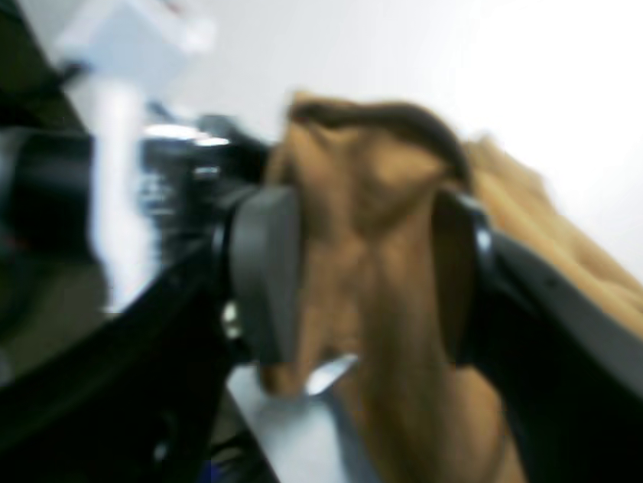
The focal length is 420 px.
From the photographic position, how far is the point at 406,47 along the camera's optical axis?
0.236 metres

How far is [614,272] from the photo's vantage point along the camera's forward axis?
188 millimetres

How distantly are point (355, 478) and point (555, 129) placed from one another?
8.36 inches

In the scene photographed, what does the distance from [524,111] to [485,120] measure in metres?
0.020

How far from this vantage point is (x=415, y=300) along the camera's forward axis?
19.9 centimetres

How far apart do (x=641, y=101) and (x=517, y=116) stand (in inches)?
2.33

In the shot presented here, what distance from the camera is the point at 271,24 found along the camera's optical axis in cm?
26.3

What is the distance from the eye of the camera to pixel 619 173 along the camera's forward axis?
196 mm

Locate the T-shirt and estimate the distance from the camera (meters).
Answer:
[365, 223], 0.207 meters

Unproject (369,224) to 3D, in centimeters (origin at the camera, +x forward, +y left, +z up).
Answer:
(20.6, -2.4, 0.8)

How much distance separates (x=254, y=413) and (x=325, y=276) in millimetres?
97

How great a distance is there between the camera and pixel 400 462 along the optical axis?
20.7 cm

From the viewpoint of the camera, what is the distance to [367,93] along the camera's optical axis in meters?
0.240

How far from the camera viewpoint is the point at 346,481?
0.224 m

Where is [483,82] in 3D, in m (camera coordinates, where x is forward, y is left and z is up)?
(0.221, -0.088, 0.086)

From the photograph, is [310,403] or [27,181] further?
[310,403]
